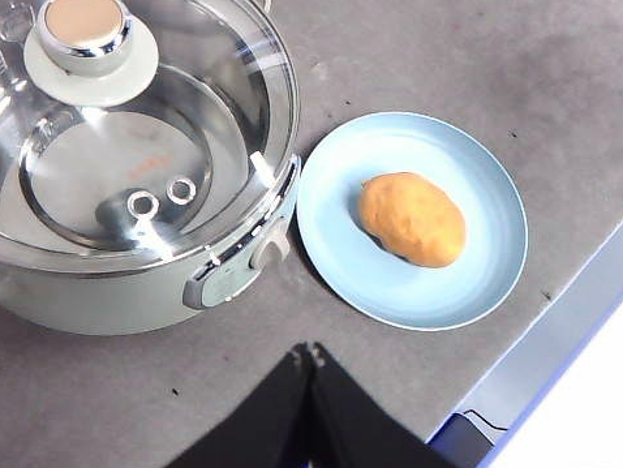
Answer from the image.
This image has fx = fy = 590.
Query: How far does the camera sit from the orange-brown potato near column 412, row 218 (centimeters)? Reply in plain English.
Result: The camera sees the orange-brown potato near column 412, row 218 at a depth of 45.9 cm.
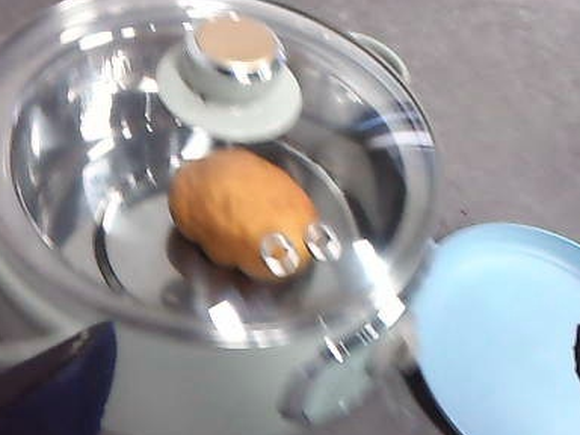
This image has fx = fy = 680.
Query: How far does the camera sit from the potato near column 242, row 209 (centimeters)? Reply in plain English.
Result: The camera sees the potato near column 242, row 209 at a depth of 37.9 cm.
